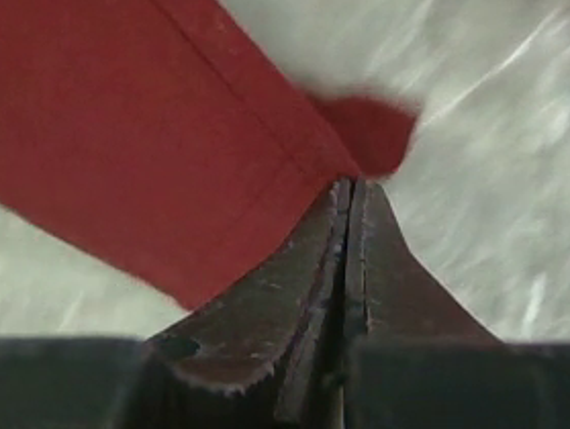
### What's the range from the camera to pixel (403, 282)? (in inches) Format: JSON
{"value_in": 3.8}

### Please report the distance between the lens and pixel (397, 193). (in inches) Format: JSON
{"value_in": 17.7}

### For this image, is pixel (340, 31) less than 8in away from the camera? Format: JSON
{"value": false}

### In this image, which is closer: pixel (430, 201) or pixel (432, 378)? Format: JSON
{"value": "pixel (432, 378)"}

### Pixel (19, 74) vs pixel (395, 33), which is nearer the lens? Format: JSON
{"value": "pixel (19, 74)"}

